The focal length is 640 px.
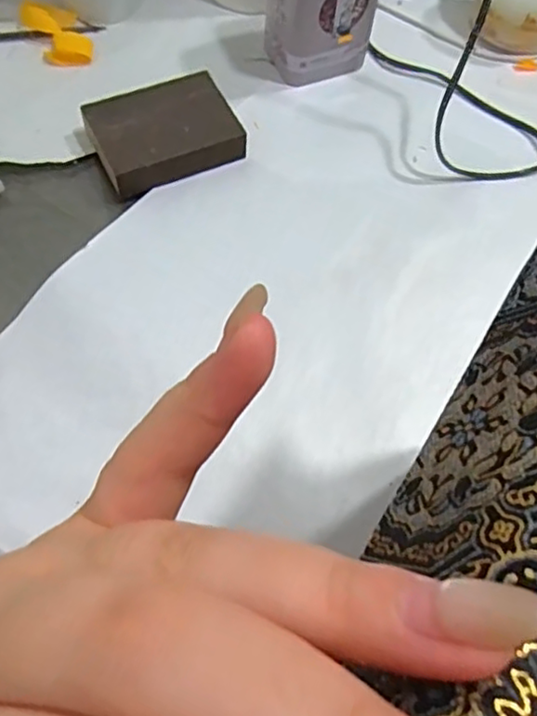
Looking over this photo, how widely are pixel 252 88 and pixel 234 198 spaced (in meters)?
0.11

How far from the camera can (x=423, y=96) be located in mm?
497

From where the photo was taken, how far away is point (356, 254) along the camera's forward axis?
428 mm

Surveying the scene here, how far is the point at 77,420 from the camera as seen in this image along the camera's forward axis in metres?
0.37

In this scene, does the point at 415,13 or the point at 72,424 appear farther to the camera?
the point at 415,13

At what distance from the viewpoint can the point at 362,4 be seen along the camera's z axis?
0.46 m

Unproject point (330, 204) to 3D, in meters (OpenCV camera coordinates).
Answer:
(0.043, -0.109, 0.449)

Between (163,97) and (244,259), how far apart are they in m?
0.14

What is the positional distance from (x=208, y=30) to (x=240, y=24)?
0.03 metres

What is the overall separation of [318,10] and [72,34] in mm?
199

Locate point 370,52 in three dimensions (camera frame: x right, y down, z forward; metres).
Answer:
(0.083, -0.251, 0.512)

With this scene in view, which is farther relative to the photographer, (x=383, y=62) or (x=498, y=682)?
(x=383, y=62)

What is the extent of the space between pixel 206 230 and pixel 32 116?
16.6cm

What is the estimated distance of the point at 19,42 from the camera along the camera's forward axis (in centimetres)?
50.1

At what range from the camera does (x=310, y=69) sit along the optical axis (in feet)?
1.60

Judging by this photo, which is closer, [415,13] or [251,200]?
[251,200]

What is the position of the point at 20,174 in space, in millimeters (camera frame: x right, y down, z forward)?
(-177, -132, 451)

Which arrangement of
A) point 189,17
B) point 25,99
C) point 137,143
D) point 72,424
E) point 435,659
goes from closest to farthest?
point 435,659, point 72,424, point 137,143, point 25,99, point 189,17

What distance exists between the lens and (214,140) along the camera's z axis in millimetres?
437

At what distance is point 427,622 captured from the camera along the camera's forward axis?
0.299ft

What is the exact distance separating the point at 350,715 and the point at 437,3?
1.972ft

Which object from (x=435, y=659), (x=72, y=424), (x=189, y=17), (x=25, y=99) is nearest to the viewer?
(x=435, y=659)

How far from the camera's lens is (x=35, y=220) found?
1.459 feet
